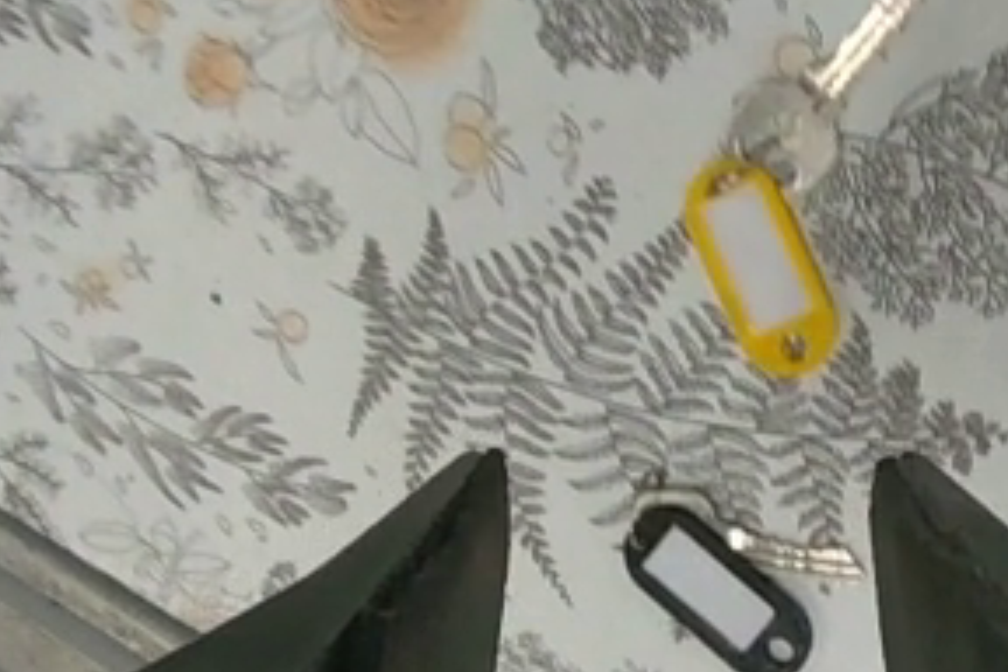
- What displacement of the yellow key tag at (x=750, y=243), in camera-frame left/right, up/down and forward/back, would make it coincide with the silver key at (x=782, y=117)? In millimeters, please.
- Right by 7 millimeters, up by 26 millimeters, back by 3 millimeters
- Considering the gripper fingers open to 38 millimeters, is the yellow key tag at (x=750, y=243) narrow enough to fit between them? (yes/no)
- Yes
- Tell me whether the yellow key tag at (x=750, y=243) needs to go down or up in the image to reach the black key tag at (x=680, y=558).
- Down
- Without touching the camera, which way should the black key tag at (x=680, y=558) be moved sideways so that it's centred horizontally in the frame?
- Left
